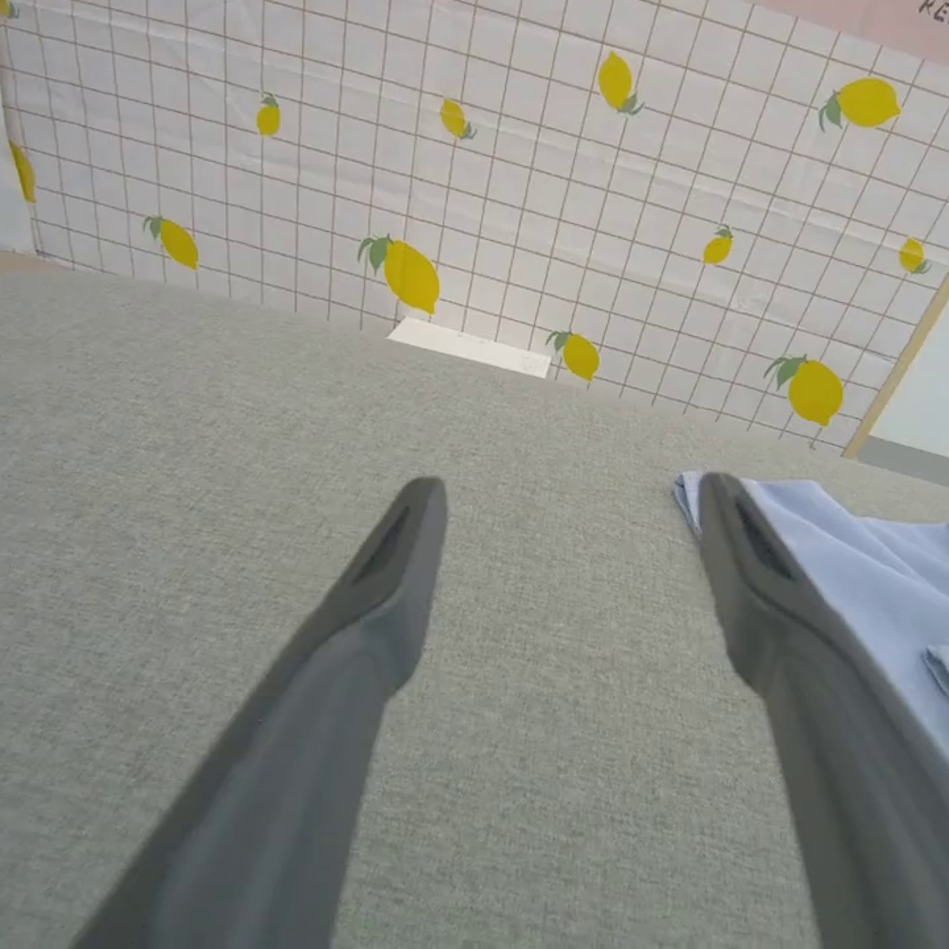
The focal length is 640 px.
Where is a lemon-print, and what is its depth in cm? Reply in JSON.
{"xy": [411, 278], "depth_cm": 89.6}
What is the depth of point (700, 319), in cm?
87.9
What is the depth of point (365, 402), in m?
0.33
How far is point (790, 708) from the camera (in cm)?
7.3
